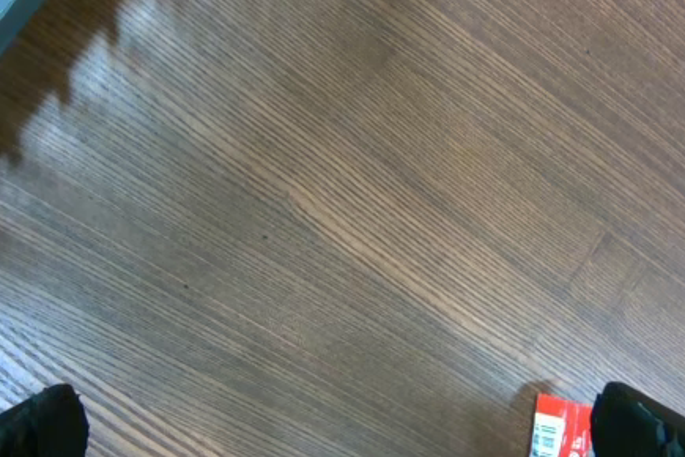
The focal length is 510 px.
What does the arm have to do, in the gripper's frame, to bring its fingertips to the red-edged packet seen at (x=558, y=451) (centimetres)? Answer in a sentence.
The move is 12.9 centimeters to the right, 17.7 centimeters down and 14.3 centimeters forward.
